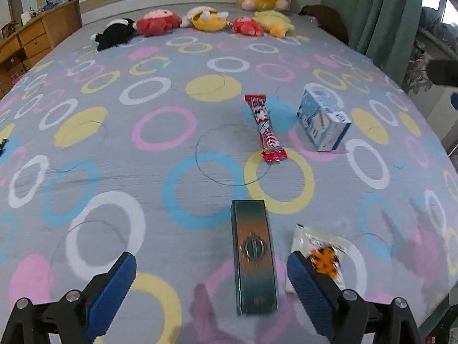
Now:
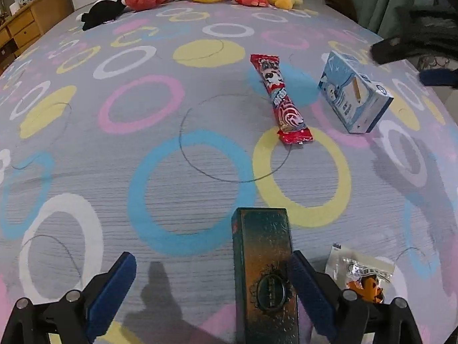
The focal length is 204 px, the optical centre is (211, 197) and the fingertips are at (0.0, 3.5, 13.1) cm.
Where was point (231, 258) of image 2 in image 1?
[230, 231]
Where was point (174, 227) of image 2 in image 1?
[194, 212]
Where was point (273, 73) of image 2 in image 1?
[260, 110]
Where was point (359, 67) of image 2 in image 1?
[326, 101]
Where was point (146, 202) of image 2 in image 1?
[175, 197]
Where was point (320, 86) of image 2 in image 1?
[298, 116]
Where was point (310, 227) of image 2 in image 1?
[282, 213]
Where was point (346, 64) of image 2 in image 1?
[314, 100]
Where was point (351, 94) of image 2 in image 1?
[318, 123]
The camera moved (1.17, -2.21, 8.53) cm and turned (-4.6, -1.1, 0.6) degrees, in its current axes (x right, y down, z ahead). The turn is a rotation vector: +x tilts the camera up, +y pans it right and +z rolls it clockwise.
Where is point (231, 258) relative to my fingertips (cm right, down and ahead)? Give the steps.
Same point in image 1: (230, 231)
Lens distortion: small
Corrected for the turn = (230, 231) rotated by (4.6, 1.1, -0.6) degrees = (234, 214)
Shift in y = 214 − 258 = -44 px
Pixels from centre = 214 − 197 = 17 px
Depth = (focal length × move down − pixels from centre × move ahead) / shift = (204 × (-2.21) − 17 × 8.53) / (-44) = (-450.84 − 145.01) / (-44) = -595.85 / (-44) = 13.5 cm
Right of the camera ≈ 1.4 cm
Down from the camera ≈ 4.2 cm
From the fingertips = (right, down, depth) − fingertips = (1.4, 4.2, 13.5) − (0.0, 3.5, 13.1) = (1.4, 0.7, 0.4) cm
Between the fingers? yes
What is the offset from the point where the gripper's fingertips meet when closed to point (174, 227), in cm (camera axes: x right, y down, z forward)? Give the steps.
Same point in image 1: (194, 212)
Lens distortion: small
Corrected for the turn = (194, 212) rotated by (4.6, 1.1, -0.6) degrees = (198, 196)
Shift in y = 196 − 227 = -31 px
Pixels from centre = 196 − 197 = -1 px
Depth = (focal length × move down − pixels from centre × move ahead) / shift = (204 × (-2.21) − (-1) × 8.53) / (-31) = (-450.84 − (-8.53)) / (-31) = -442.31 / (-31) = 14.3 cm
Right of the camera = (x − centre x) × depth / focal length = (174 − 211) × 14.3 / 204 = -2.6 cm
Down from the camera = (y − centre y) × depth / focal length = (227 − 197) × 14.3 / 204 = 2.1 cm
From the fingertips = (right, down, depth) − fingertips = (-2.6, 2.1, 14.3) − (0.0, 3.5, 13.1) = (-2.6, -1.4, 1.2) cm
Between the fingers? no
